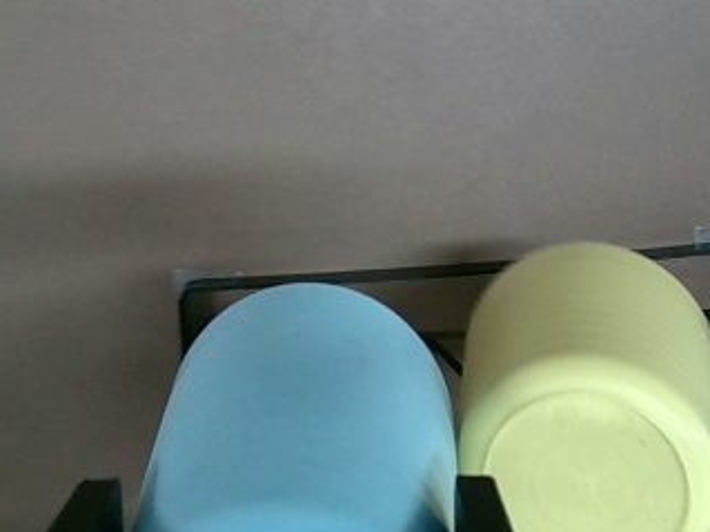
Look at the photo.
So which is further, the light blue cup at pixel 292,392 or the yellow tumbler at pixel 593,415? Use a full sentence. Out of the light blue cup at pixel 292,392 and the yellow tumbler at pixel 593,415, the one further from the camera is the yellow tumbler.
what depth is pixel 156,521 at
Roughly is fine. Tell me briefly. The z-distance from the camera to pixel 156,521 is 0.14 m.
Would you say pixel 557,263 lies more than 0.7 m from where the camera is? No
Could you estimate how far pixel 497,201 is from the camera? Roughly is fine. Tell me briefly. The range from the camera to pixel 497,201 is 0.34 m.
